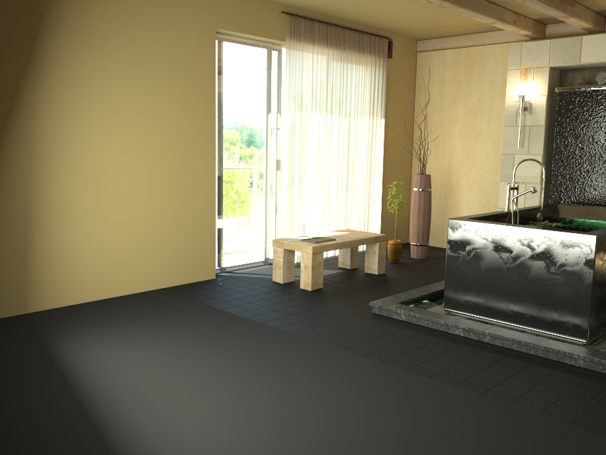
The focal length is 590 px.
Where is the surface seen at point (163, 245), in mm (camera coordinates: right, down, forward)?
(-1227, 157, 5159)

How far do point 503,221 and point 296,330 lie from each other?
2094mm

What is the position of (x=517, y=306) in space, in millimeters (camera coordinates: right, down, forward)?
(1515, 562, 4167)

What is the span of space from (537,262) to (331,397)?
1.89 metres

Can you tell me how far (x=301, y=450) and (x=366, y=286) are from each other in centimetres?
302

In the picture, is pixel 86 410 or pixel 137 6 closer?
pixel 86 410

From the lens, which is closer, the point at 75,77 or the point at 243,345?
the point at 243,345

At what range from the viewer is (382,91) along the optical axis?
7136 mm

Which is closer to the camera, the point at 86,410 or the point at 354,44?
the point at 86,410

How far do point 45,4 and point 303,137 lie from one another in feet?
9.30

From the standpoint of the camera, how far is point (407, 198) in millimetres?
7862

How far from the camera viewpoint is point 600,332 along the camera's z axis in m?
4.03

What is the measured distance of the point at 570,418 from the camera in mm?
2851

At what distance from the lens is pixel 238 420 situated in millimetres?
2745

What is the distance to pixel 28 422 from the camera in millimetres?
2679

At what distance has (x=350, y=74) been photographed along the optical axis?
667 cm

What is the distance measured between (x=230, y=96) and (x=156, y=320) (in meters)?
2.48

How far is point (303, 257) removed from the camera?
17.2 ft

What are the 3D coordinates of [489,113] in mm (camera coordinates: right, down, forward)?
(2234, -1361, 7025)

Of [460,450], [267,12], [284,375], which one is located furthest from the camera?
[267,12]

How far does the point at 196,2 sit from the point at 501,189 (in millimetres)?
3857

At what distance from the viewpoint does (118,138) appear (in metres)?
4.73

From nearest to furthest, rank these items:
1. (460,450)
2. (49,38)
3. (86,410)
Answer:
1. (460,450)
2. (86,410)
3. (49,38)
